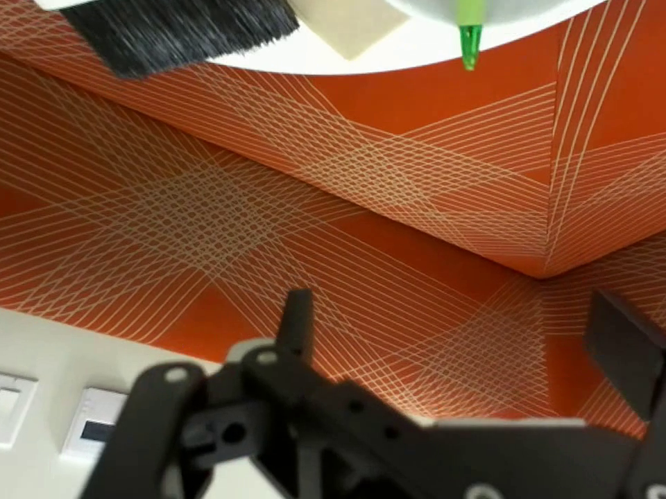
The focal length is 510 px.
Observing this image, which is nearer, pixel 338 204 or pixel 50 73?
pixel 50 73

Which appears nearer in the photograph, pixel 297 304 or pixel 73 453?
pixel 297 304

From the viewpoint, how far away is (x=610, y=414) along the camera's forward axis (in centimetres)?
94.7

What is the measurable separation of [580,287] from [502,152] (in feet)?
1.447

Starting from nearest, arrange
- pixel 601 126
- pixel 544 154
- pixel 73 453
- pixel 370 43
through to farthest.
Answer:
pixel 370 43 → pixel 601 126 → pixel 544 154 → pixel 73 453

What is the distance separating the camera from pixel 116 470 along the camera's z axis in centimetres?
8.4

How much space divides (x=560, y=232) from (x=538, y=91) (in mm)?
381

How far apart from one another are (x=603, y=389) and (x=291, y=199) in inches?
27.72

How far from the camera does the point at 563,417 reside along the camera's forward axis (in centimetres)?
102.9

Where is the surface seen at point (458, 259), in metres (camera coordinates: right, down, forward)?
(0.270, 0.022, 1.080)

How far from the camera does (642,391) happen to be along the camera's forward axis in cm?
12.8

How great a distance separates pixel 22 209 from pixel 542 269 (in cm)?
99.9

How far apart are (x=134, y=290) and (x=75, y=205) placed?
151 mm

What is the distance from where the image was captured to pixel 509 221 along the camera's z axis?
98.7cm

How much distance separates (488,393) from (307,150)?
608mm

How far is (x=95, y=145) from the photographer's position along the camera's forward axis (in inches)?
31.41

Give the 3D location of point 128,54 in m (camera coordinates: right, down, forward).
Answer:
(-0.138, -0.133, 0.352)

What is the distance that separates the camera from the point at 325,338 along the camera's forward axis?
89.8cm

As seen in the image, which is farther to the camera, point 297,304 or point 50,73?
point 50,73

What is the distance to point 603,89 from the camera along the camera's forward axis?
694mm

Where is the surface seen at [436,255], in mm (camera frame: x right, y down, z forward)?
(217, 12, 1055)

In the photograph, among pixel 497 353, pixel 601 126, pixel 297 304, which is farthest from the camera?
pixel 497 353

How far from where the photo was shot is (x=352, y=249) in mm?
965
